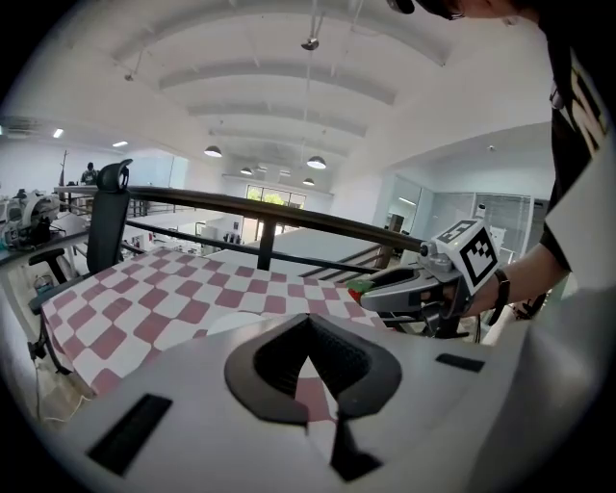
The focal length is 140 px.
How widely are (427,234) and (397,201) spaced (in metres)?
1.222

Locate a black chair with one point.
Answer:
(105, 208)

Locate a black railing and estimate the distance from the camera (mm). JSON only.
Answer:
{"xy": [288, 212], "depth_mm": 615}

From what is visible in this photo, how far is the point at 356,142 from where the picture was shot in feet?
12.249

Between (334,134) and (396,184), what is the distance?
7.470ft

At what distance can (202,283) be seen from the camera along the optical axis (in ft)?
1.334

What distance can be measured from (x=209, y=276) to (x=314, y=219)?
0.475 metres

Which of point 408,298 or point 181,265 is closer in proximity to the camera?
point 408,298

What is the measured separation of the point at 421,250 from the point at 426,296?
3.16 inches

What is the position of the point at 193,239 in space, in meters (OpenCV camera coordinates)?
(-0.577, -0.022, 0.635)

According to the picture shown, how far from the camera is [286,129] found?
12.274 feet

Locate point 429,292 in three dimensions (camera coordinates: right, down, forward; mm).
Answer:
(144, 57, 135)

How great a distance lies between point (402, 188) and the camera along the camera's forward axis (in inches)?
122.92

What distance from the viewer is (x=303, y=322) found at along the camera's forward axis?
0.309 ft

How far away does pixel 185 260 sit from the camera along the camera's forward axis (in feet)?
1.635

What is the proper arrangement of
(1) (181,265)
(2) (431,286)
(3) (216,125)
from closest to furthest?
(2) (431,286), (1) (181,265), (3) (216,125)

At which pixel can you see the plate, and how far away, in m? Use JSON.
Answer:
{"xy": [235, 324], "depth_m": 0.294}

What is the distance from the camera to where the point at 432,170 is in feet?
6.770

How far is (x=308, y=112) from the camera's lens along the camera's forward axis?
9.755 feet

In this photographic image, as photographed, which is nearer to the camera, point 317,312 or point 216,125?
point 317,312
